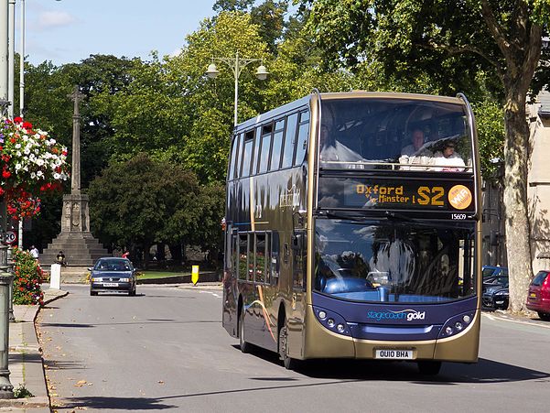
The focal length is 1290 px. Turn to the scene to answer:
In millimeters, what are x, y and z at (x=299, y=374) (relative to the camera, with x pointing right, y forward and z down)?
(349, 18234, 2381)

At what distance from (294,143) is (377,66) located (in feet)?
82.4

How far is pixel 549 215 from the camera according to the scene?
7191cm

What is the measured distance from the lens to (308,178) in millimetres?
17515

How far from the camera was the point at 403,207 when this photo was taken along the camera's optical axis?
17622mm

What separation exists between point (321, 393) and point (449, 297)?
2.92 meters

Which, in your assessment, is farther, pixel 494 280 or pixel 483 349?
pixel 494 280

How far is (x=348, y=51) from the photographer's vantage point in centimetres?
4065

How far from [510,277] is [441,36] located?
8.28m

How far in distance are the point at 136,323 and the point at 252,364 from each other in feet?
37.4

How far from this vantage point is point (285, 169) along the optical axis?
19.3m

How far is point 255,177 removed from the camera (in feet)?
71.6

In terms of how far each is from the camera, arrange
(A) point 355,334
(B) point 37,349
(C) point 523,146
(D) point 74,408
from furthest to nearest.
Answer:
(C) point 523,146, (B) point 37,349, (A) point 355,334, (D) point 74,408

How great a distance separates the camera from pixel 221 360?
66.9 ft

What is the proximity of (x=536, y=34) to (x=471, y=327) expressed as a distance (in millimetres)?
23662

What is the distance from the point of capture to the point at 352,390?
52.3 ft

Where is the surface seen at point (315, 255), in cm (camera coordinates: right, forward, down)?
(55, 1750, 67)

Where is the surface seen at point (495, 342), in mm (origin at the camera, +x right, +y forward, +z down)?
(4740, 27710, 2911)

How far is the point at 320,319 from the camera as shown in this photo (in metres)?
17.3

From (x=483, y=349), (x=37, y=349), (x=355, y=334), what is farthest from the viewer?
(x=483, y=349)

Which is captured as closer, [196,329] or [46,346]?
[46,346]

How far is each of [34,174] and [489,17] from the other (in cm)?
2766

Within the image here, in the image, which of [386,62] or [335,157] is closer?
[335,157]
